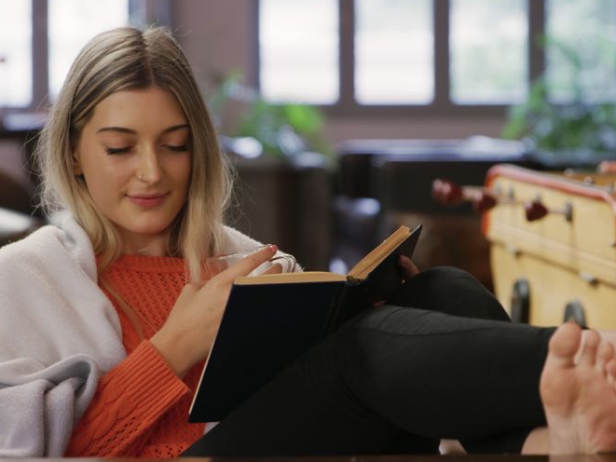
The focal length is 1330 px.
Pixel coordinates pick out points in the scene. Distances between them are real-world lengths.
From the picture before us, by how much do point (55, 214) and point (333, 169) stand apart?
6.41 meters

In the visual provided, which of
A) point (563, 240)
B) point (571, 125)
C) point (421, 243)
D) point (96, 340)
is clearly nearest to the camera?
point (96, 340)

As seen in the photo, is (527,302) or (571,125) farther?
(571,125)

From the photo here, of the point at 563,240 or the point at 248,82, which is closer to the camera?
the point at 563,240

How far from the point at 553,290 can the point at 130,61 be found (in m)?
1.79

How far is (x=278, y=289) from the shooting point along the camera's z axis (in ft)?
4.88

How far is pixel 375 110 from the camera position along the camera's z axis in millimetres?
10209

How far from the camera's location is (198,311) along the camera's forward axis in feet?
5.48

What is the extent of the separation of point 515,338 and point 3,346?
2.19ft

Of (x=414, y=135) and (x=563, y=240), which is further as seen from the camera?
(x=414, y=135)

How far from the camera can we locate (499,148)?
930 cm

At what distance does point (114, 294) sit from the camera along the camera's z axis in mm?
1851

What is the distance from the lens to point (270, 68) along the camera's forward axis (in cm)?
1021

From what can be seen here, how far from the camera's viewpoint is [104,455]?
5.58 ft

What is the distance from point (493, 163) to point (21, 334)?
4.86m

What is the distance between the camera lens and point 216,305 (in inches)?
65.4

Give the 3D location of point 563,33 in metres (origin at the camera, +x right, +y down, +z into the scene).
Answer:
(1.94, -1.50, 10.22)

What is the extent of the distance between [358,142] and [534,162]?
376 cm

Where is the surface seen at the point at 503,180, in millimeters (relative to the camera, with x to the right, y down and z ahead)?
(569, -148, 3914)

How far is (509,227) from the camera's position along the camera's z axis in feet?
12.4

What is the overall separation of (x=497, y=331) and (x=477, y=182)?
194 inches

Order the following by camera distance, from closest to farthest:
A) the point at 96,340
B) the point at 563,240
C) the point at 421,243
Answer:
the point at 96,340 < the point at 563,240 < the point at 421,243

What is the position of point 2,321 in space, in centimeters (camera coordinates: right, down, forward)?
(-40, 12, 172)
